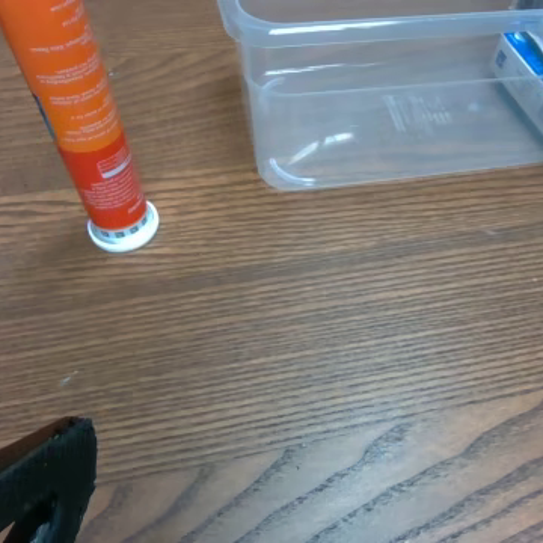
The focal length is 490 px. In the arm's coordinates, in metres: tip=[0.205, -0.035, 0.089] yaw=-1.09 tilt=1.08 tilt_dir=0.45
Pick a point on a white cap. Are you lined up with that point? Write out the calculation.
White cap: at (116, 240)
Spot straight below the gripper: (306, 526)
Gap right in the image ≈ -0.096 m
Gap up in the image ≈ 0.121 m
Image right, in the arm's axes = (cos(yaw), sin(yaw)) = (cos(-1.09), sin(-1.09)) = (0.462, -0.887)
Image up, in the arm's axes = (-sin(yaw), cos(yaw)) = (0.887, 0.462)
Move = gap right × image right + gap up × image up = -0.096 × (0.462, -0.887) + 0.121 × (0.887, 0.462) = (0.063, 0.141) m
New position = tip + move = (0.205, -0.035) + (0.063, 0.141) = (0.268, 0.106) m
Length of the move = √(0.063² + 0.141²) = 0.154 m
Lined up (within 0.02 m)? 0.154 ≥ 0.02, so no
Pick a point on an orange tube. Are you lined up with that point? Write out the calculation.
Orange tube: at (46, 24)
Spot straight below the gripper: (306, 526)
Gap right in the image ≈ -0.090 m
Gap up in the image ≈ 0.125 m
Image right, in the arm's axes = (cos(yaw), sin(yaw)) = (cos(-1.09), sin(-1.09)) = (0.462, -0.887)
Image up, in the arm's axes = (-sin(yaw), cos(yaw)) = (0.887, 0.462)
Move = gap right × image right + gap up × image up = -0.090 × (0.462, -0.887) + 0.125 × (0.887, 0.462) = (0.069, 0.138) m
New position = tip + move = (0.205, -0.035) + (0.069, 0.138) = (0.274, 0.103) m
Length of the move = √(0.069² + 0.138²) = 0.154 m
Lined up (within 0.02 m)? 0.154 ≥ 0.02, so no
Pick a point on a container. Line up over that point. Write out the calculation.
Container: at (380, 104)
Spot straight below the gripper: (306, 526)
Gap right in the image ≈ 0.028 m
Gap up in the image ≈ 0.170 m
Image right, in the arm's axes = (cos(yaw), sin(yaw)) = (cos(-1.09), sin(-1.09)) = (0.462, -0.887)
Image up, in the arm's axes = (-sin(yaw), cos(yaw)) = (0.887, 0.462)
Move = gap right × image right + gap up × image up = 0.028 × (0.462, -0.887) + 0.170 × (0.887, 0.462) = (0.164, 0.054) m
New position = tip + move = (0.205, -0.035) + (0.164, 0.054) = (0.369, 0.019) m
Length of the move = √(0.164² + 0.054²) = 0.173 m
Already lined up (within 0.02 m)? 0.173 ≥ 0.02, so no
